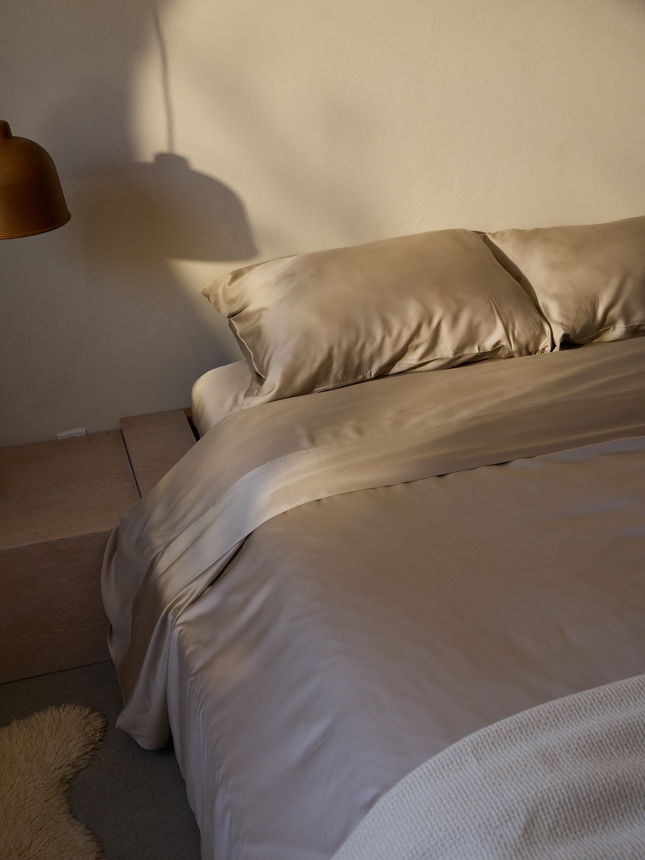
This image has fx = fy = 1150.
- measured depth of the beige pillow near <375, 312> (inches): 96.9
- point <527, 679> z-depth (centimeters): 175.7
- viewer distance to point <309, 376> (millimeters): 2411
